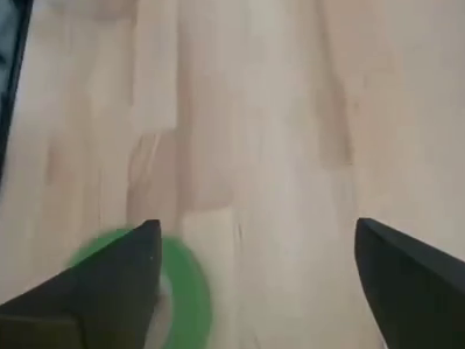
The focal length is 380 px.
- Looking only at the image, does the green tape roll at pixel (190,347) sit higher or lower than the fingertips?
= lower
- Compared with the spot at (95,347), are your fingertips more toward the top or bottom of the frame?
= top
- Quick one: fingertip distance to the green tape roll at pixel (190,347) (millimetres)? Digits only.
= 179
